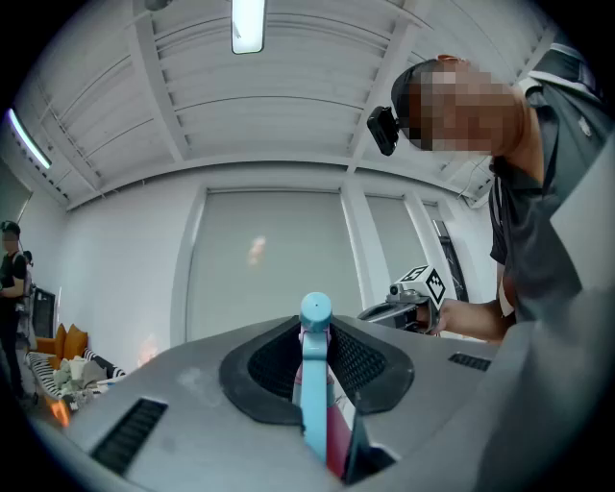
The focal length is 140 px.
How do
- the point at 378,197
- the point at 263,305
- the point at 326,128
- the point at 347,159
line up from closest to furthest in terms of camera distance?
1. the point at 263,305
2. the point at 326,128
3. the point at 347,159
4. the point at 378,197

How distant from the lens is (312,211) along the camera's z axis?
1.464 m

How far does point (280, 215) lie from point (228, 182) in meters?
0.698

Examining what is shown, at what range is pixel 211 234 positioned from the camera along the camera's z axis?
1.208 m

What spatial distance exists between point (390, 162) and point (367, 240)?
43.67 inches

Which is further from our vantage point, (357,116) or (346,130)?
(346,130)

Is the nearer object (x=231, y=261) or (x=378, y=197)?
(x=231, y=261)

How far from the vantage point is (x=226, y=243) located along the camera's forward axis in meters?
1.199

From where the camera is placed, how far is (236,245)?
1206 mm

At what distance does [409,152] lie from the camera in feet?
4.569

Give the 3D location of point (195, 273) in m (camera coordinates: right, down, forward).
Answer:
(-0.973, 0.231, 1.053)

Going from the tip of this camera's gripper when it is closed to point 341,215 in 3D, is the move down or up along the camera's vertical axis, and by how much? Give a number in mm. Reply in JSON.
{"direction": "up", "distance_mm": 383}

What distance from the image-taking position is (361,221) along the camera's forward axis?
1321 millimetres

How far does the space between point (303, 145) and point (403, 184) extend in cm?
137.7

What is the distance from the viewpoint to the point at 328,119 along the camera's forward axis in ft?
3.662

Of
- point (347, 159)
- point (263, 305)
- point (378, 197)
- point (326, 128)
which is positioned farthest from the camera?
point (378, 197)

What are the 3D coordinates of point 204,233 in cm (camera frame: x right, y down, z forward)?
(-99.2, -12.9, 120.2)

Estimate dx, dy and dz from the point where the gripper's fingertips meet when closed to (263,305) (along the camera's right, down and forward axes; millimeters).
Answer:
(-357, 402, 945)

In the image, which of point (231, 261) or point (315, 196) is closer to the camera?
point (231, 261)

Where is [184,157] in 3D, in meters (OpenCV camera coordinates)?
(-1.255, -0.911, 1.064)

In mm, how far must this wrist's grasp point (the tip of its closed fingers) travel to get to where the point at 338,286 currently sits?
1158

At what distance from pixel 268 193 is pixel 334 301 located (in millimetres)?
1255

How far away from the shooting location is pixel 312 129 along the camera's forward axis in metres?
1.195

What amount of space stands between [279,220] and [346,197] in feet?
2.469

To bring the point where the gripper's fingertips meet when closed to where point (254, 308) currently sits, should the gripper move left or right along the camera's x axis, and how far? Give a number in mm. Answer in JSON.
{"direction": "left", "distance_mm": 429}

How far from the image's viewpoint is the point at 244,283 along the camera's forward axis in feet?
3.591

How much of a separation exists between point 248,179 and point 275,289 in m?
1.153
